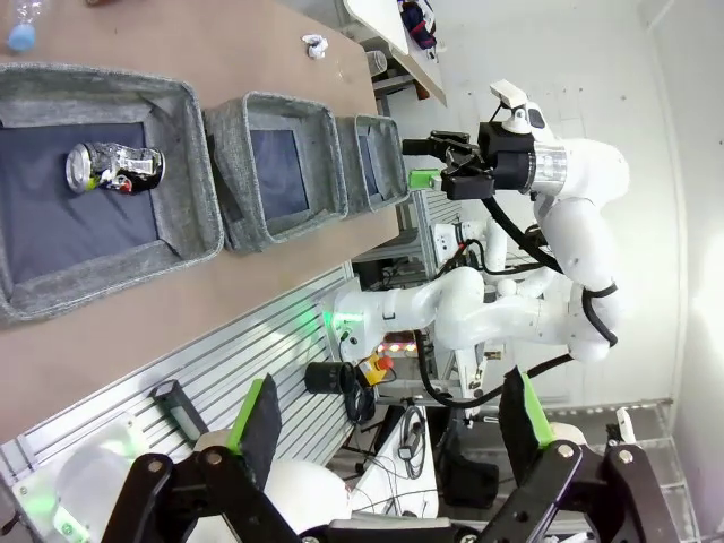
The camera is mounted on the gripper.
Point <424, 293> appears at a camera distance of 3.4 ft.
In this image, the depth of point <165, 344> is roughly 1.5 ft.
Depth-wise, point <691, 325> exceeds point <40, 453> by 7.8 ft.
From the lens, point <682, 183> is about 8.7 ft away.
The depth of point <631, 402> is 11.2 ft.
